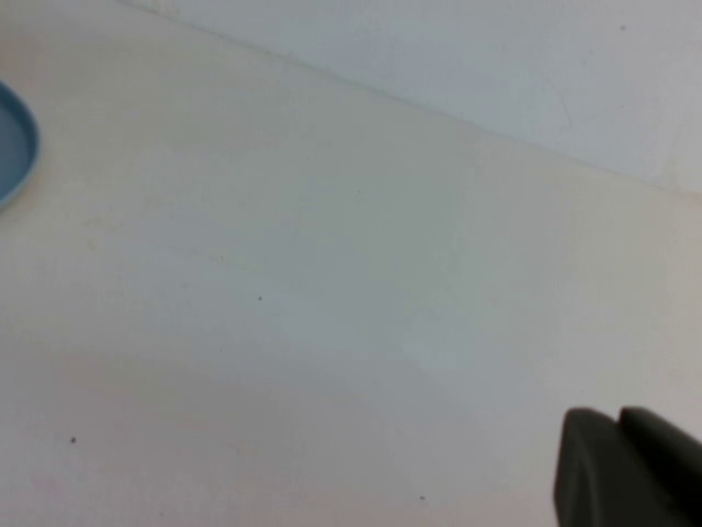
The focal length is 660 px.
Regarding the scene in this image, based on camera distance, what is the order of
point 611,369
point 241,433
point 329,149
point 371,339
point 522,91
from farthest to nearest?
point 522,91 → point 329,149 → point 611,369 → point 371,339 → point 241,433

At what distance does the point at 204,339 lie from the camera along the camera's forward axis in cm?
29.6

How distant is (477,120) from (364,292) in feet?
0.835

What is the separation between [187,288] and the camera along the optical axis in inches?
12.39

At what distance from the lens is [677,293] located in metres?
0.470

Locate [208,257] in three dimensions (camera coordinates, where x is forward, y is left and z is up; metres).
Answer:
(0.335, 0.070, 0.010)

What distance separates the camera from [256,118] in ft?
1.472

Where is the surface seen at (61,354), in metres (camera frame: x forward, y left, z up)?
(0.266, 0.114, -0.030)

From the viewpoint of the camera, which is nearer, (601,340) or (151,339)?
(151,339)

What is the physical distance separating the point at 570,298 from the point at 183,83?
0.950 feet

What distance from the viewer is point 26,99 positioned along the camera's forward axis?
0.380 metres

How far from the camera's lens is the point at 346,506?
0.853 feet

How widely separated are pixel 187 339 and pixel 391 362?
98mm

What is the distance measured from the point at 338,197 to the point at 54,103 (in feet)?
0.564

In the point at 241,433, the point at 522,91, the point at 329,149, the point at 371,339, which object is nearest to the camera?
the point at 241,433

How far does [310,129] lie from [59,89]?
6.27 inches

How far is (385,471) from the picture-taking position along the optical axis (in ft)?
0.913

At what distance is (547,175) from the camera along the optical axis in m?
0.535

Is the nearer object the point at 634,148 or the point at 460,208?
the point at 460,208

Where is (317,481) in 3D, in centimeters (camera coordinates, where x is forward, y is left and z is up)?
(26.4, 1.2, -8.0)

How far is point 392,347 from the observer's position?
33.3 cm

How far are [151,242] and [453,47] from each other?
0.987 ft

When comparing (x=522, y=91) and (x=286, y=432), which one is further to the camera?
(x=522, y=91)
